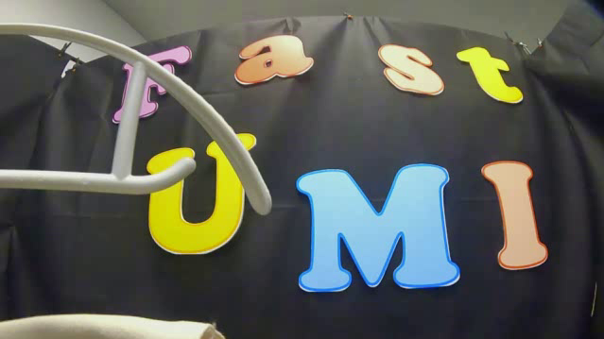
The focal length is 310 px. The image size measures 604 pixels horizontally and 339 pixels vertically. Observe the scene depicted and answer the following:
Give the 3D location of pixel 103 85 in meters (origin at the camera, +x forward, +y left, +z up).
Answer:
(0.902, 0.682, 0.401)

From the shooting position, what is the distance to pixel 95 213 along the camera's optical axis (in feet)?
2.090

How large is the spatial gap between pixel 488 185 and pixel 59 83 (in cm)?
157.0

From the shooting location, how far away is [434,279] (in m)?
0.528

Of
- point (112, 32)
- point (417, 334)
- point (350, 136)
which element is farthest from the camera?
point (112, 32)

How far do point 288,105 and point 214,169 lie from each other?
26.2 centimetres

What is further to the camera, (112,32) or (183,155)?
(112,32)

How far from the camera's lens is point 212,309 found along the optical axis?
0.515 m

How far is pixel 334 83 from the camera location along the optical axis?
2.562ft

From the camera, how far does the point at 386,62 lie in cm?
81.5

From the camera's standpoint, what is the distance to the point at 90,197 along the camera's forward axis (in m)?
0.661

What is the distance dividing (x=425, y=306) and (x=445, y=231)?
17.6 centimetres

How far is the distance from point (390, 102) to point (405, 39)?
349 mm

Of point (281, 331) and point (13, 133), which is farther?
point (13, 133)

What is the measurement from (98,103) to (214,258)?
0.765 m

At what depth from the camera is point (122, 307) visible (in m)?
0.520

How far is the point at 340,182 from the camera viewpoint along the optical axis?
635mm

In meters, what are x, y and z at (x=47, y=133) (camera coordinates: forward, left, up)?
(0.809, 0.882, 0.220)

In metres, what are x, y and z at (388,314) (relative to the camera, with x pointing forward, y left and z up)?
(0.500, -0.178, -0.299)

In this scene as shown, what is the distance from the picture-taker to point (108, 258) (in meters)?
0.578

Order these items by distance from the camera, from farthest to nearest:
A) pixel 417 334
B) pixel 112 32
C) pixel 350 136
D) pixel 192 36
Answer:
1. pixel 112 32
2. pixel 192 36
3. pixel 350 136
4. pixel 417 334

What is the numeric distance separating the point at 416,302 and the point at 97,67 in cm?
135.9

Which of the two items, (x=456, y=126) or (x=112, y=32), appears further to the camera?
(x=112, y=32)
